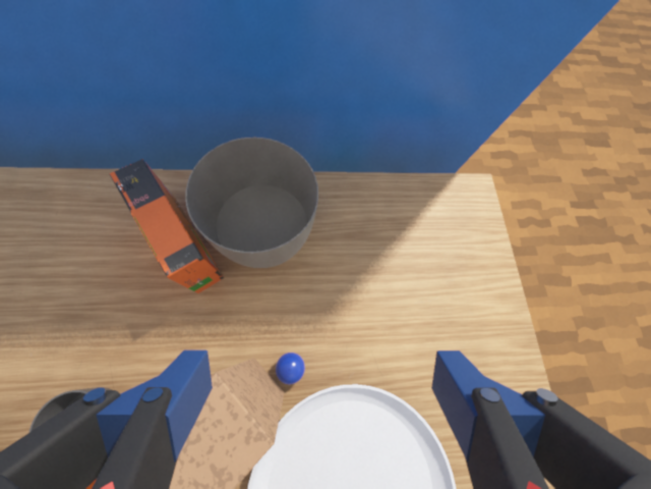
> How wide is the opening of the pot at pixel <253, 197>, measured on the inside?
Approx. 10.5 cm.
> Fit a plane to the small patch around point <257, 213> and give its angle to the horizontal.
Approx. 0 degrees.
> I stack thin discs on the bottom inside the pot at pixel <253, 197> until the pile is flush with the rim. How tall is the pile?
Approx. 7.0 cm.
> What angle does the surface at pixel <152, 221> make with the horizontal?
Approx. 0 degrees.
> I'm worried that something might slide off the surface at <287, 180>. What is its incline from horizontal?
Approx. 82 degrees.
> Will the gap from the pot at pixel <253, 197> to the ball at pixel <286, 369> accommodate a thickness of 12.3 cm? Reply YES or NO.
NO.
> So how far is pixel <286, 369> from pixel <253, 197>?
Approx. 17.8 cm.
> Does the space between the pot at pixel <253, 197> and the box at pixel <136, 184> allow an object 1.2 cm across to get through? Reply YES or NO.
NO.
